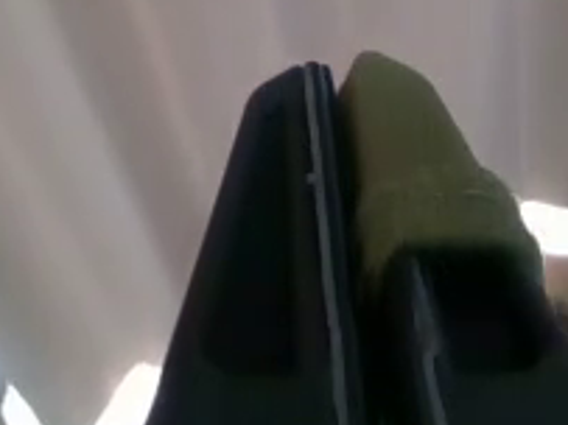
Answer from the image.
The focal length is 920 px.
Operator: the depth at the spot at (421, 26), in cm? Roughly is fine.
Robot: About 87 centimeters.
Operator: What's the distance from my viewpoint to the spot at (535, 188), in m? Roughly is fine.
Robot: About 1.12 meters.
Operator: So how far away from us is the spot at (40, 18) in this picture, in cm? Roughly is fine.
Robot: About 69 centimeters.
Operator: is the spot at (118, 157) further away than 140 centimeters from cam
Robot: No.
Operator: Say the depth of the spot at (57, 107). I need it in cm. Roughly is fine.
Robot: About 76 centimeters.
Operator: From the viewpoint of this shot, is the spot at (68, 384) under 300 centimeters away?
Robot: Yes.
